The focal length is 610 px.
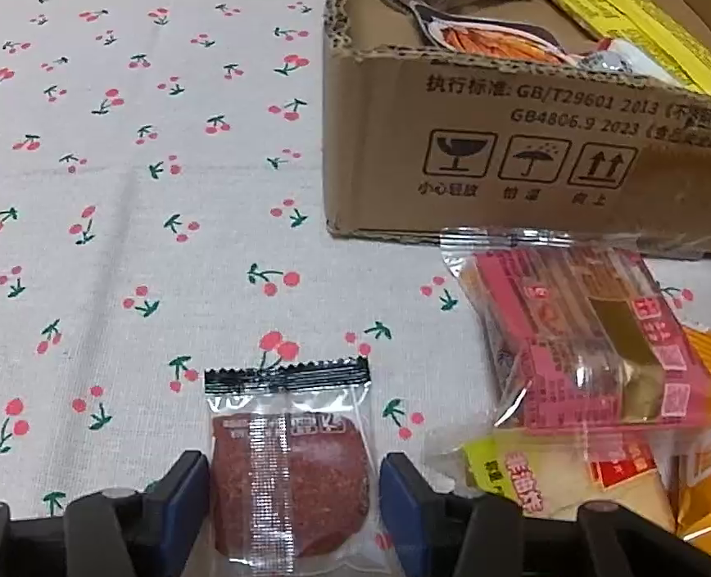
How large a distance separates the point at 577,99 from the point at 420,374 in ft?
0.31

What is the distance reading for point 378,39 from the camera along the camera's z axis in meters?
0.26

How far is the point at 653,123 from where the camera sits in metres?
0.17

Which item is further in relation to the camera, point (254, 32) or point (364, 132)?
point (254, 32)

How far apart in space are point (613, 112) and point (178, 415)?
0.16 metres

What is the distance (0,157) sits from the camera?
0.23 m

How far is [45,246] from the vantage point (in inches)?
7.94

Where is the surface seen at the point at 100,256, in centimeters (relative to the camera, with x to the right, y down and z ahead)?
(-8.9, -1.2, 20.1)

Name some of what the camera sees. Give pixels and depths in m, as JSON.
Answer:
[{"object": "pink pack", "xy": [582, 335], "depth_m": 0.159}, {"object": "cardboard box", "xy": [615, 164], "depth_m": 0.183}, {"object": "red round snack", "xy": [292, 480], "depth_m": 0.136}]

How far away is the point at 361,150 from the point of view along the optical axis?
17.7 centimetres

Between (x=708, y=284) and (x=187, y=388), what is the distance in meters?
0.20

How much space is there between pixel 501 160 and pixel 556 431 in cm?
8.4

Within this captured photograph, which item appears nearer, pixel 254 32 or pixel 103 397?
pixel 103 397

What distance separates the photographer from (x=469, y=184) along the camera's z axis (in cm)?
19.1

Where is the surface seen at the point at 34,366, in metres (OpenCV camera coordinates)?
(-0.102, 0.024, 0.175)

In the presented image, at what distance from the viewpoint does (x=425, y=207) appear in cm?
20.0

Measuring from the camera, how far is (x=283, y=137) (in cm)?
24.3

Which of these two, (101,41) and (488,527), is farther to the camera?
(101,41)
